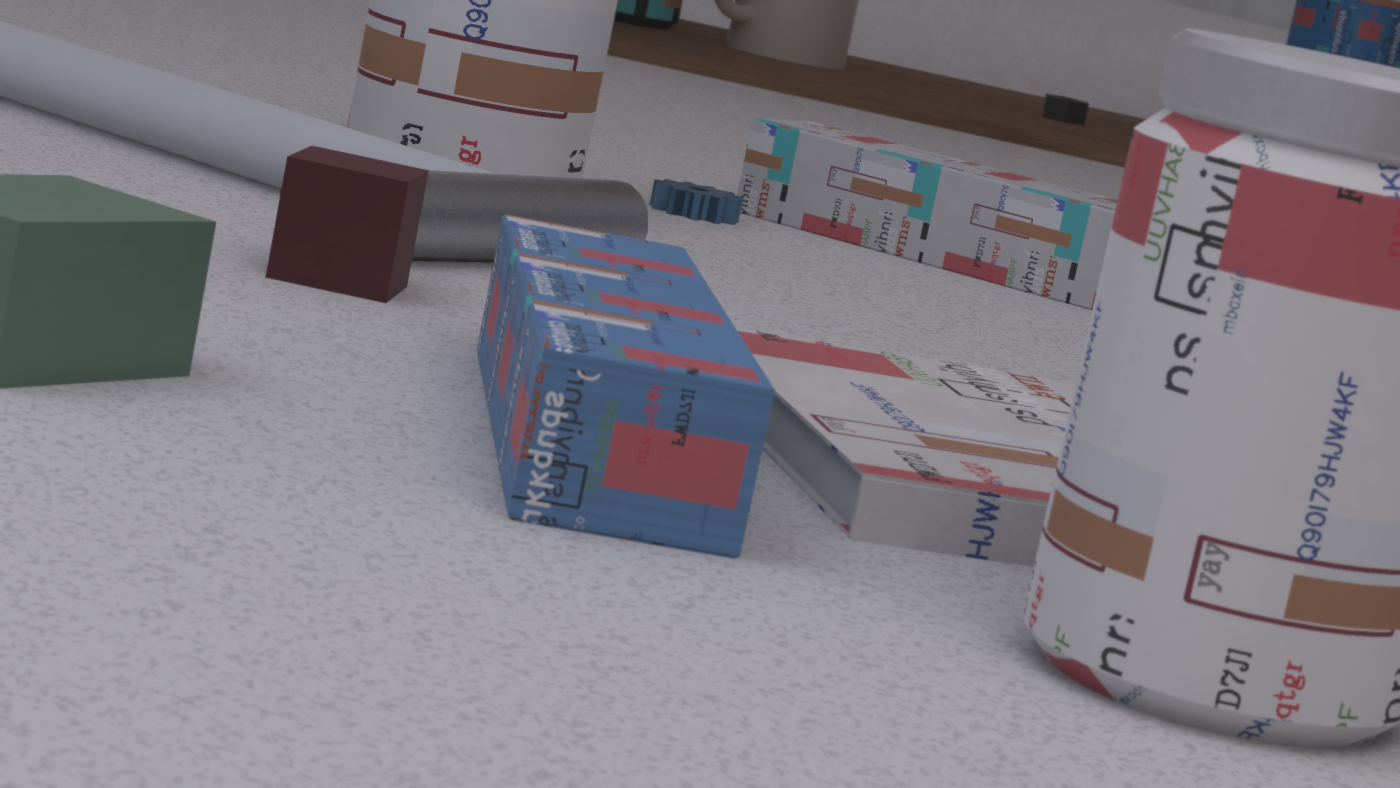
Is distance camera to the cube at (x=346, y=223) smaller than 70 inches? yep
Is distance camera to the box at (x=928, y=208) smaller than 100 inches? yep
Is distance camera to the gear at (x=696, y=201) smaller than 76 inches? yep
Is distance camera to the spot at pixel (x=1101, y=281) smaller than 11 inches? nope
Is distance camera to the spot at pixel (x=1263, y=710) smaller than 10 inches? nope
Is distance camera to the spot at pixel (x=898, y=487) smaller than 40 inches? yep
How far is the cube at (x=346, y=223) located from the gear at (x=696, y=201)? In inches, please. approx. 12.7 inches
